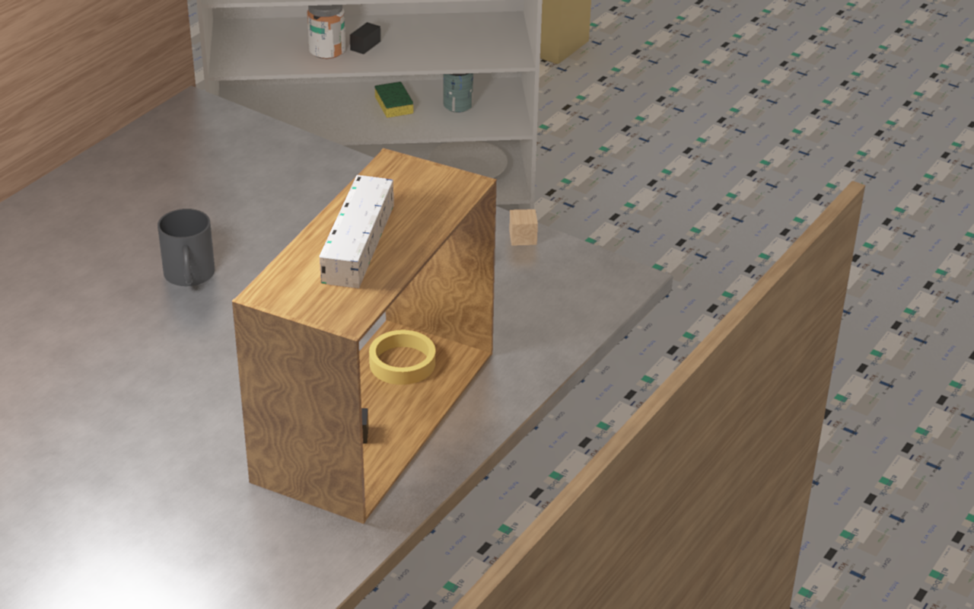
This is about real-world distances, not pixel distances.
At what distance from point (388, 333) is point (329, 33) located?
3.768 ft

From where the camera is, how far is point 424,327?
2513mm

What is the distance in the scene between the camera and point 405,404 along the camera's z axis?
2.389 meters

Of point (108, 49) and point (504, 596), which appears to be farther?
point (108, 49)

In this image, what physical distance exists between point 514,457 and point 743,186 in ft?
3.572

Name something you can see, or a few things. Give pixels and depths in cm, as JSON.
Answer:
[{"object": "mug", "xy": [186, 247], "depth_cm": 255.4}]

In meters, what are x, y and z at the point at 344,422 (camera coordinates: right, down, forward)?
(-0.175, 0.145, 2.118)

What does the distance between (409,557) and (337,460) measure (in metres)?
0.940

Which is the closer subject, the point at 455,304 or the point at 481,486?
the point at 455,304

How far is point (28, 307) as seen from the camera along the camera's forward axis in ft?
8.394

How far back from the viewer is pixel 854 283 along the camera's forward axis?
12.259 ft

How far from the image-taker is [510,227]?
270.4cm

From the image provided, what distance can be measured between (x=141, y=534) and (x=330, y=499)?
244 mm

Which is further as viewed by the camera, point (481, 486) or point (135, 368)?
point (481, 486)

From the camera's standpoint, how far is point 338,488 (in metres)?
2.193

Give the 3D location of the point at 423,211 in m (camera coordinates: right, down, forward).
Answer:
(-0.083, -0.121, 2.245)

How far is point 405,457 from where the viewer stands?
230.3 cm

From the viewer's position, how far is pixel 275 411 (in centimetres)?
216.5
